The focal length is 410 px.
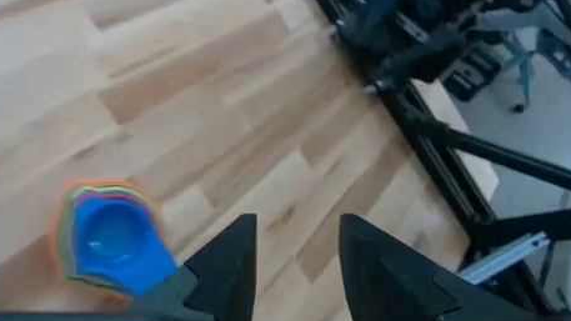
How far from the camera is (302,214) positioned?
494mm

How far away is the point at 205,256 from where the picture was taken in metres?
0.077

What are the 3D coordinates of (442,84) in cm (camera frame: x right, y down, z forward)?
(16.4, -7.9, 43.0)

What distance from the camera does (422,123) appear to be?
0.643 meters

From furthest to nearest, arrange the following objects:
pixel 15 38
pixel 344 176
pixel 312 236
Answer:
1. pixel 344 176
2. pixel 312 236
3. pixel 15 38

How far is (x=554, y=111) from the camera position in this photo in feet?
9.125

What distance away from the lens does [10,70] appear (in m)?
0.339

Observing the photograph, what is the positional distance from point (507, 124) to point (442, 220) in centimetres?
199.4

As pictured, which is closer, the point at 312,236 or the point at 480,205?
the point at 312,236

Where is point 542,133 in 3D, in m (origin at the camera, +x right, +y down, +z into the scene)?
(1.605, -0.170, 2.585)

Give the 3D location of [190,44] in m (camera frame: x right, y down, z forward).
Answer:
(-0.109, -0.133, 0.460)

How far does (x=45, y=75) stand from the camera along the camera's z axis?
35.5cm

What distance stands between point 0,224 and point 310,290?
0.319 metres

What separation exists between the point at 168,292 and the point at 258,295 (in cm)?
38.5

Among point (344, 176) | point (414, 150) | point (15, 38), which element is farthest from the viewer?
point (414, 150)

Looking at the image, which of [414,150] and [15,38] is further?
[414,150]

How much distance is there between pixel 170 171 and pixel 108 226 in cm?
12.1

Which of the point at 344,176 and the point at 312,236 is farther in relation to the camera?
the point at 344,176

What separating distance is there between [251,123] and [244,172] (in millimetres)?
65

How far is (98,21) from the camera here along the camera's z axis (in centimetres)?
39.9

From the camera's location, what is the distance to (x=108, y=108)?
1.255 ft

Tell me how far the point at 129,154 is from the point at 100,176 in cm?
3.5

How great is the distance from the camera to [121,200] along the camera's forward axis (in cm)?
29.9
